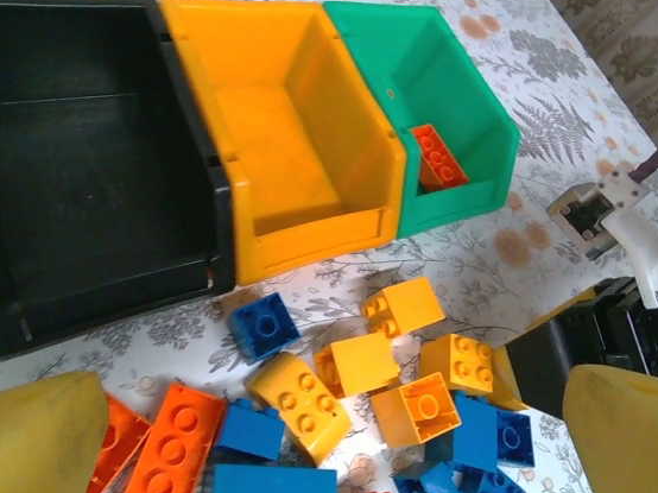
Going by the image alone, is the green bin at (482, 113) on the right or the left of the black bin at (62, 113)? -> right
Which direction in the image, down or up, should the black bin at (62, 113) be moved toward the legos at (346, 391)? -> down
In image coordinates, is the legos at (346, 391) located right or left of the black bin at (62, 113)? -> right
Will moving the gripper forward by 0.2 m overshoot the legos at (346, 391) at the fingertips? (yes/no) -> Yes
